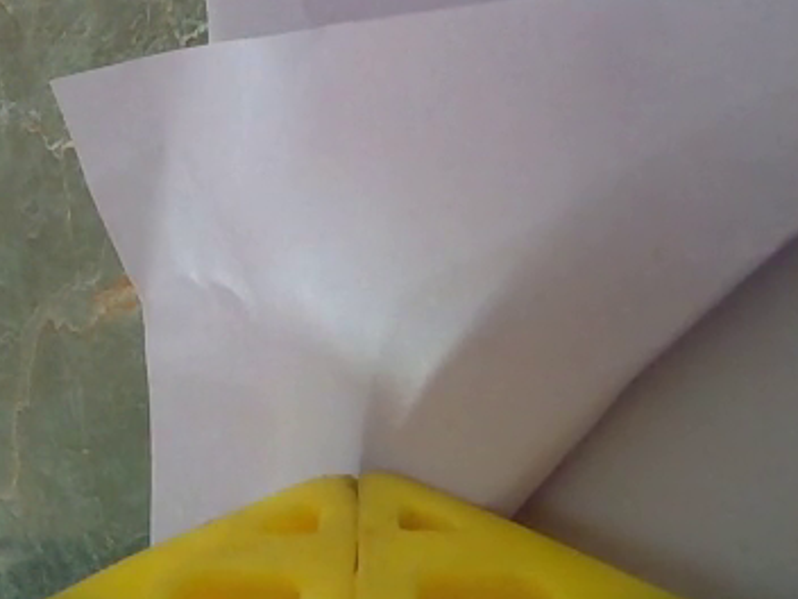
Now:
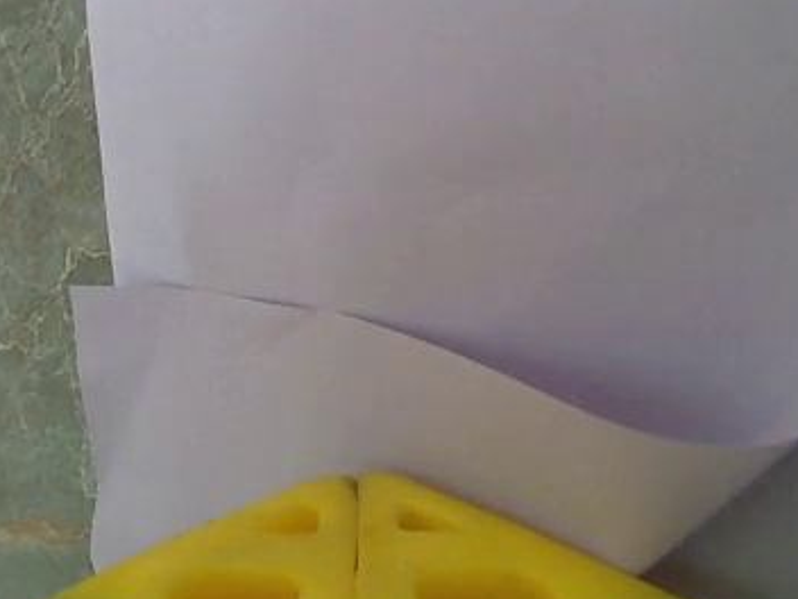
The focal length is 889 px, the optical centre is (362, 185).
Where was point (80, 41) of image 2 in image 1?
out of view
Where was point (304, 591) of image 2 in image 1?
on the gripper
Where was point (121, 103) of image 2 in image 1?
out of view
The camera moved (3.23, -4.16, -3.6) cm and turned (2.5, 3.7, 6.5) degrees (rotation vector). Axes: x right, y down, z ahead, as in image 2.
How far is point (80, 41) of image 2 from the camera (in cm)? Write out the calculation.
Same point in image 1: out of view, so can't triangulate
Depth ≈ 12.8 cm
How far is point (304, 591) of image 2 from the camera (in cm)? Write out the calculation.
Same point in image 1: it moves with the camera, so can't triangulate
Depth ≈ 6.9 cm
